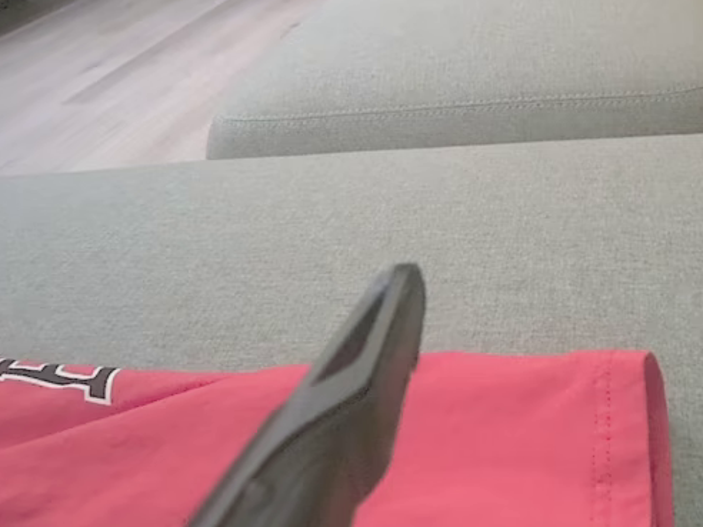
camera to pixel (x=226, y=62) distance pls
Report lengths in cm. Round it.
209 cm
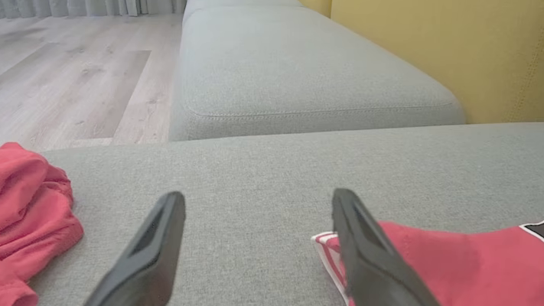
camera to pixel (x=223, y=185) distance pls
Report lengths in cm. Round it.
37 cm
